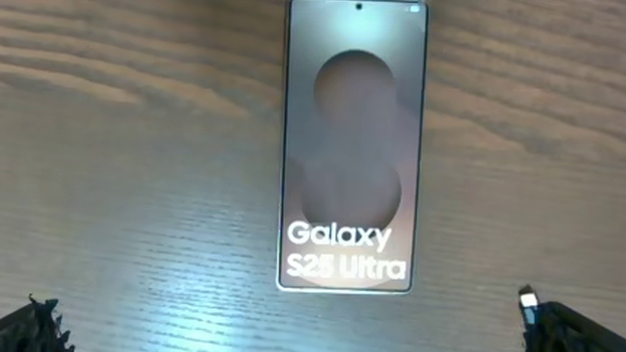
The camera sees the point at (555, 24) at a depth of 275 mm.
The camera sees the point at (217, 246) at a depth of 268 mm.
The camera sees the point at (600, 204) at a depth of 289 mm.
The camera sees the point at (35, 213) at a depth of 255 mm.
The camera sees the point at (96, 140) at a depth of 255 mm.
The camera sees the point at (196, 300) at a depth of 270 mm.
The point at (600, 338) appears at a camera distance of 80 mm.
